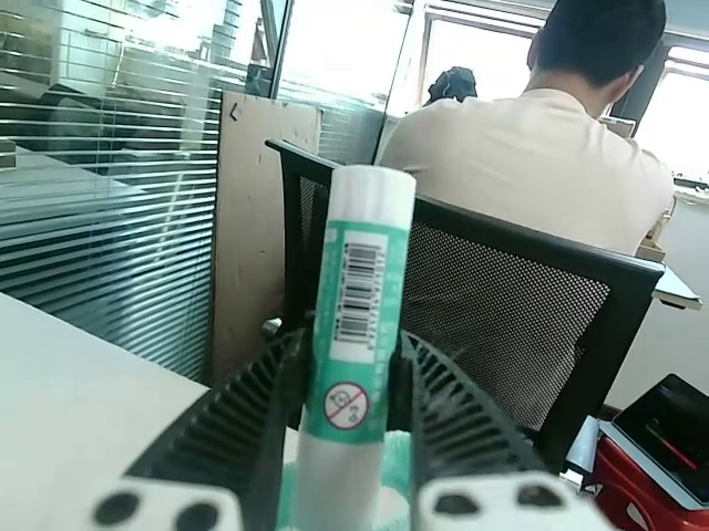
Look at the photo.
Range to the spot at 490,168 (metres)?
0.627m.

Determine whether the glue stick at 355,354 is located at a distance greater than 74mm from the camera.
Yes.

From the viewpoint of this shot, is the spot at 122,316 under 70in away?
Yes.

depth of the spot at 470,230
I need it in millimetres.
About 516mm.

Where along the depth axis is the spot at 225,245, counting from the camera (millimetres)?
Its depth is about 831mm.

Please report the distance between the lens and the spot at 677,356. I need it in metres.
About 1.743m from the camera.

